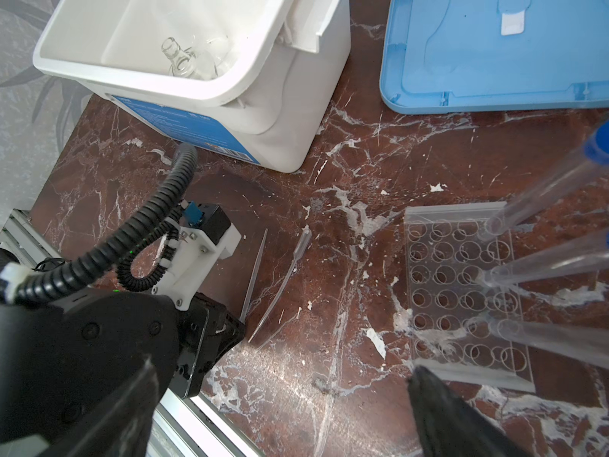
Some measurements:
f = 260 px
Toward which side of the frame must the plastic pipette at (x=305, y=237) be moved to get to the small flask? Select left or right.
(A) left (B) right
Answer:
A
In the displayed image, does the plastic pipette lie down or up relative to the small flask?
(A) up (B) down
Answer:
B
